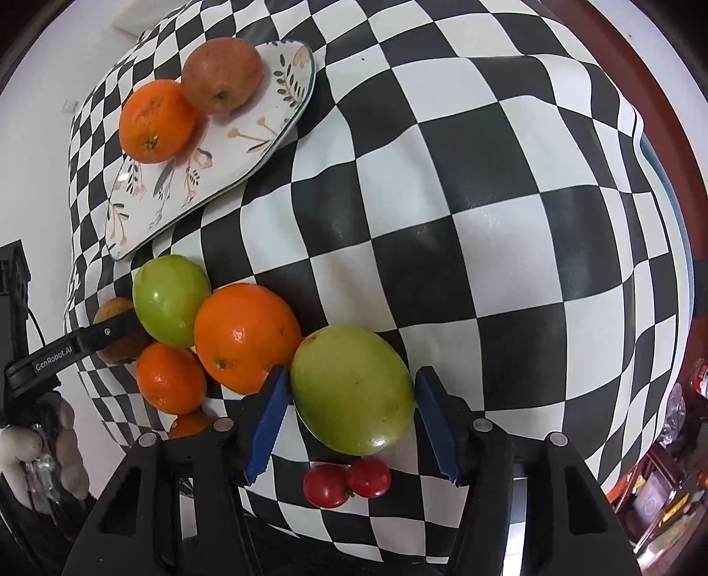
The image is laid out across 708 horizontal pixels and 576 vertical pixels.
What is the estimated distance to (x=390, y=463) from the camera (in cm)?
13.5

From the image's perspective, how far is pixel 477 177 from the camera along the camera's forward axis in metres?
0.092

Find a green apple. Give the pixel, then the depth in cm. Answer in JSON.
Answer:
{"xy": [171, 299], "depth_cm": 13.1}

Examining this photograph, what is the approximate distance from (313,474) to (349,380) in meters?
0.095

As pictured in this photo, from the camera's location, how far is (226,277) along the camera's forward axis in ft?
0.510

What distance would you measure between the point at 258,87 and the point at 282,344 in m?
0.198

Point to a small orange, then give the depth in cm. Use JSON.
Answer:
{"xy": [171, 377], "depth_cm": 16.0}

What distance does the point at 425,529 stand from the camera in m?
0.126

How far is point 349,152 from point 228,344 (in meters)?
0.112

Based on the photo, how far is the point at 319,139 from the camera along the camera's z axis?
133mm

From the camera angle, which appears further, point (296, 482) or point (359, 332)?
point (296, 482)

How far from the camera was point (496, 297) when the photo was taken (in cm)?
9.6

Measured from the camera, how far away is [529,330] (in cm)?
9.2

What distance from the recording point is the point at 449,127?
9.3 cm

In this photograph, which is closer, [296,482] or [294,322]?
[294,322]

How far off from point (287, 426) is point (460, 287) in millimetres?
133

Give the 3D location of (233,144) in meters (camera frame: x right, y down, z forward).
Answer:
(-0.087, -0.115, 0.164)

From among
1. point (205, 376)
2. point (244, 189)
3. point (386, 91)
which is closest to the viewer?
point (386, 91)

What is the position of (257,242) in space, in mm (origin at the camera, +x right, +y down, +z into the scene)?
(-53, -32, 145)

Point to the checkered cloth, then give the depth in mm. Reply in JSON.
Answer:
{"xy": [487, 222], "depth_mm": 94}

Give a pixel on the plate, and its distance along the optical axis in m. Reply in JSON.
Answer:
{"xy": [248, 146], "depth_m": 0.158}

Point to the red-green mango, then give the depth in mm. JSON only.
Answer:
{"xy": [354, 391], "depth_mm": 97}
